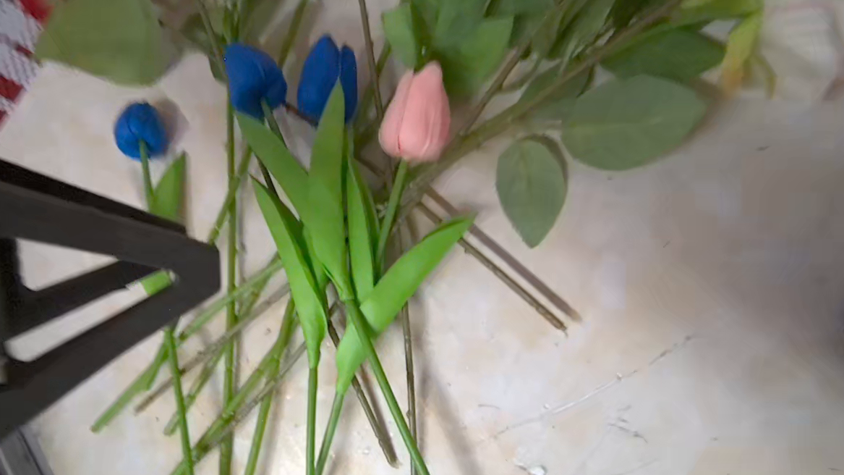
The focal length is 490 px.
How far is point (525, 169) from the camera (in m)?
0.259
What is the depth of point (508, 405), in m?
0.246
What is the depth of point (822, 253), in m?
0.208
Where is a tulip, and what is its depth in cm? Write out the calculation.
Location: (330, 66)
Opposite edges: (300, 80), (356, 80)
Span in the image = 356 - 300 = 56 px
True span ≈ 3.2 cm
Depth = focal length × true span / span in the image = 490 × 3.2 / 56 = 28.0 cm
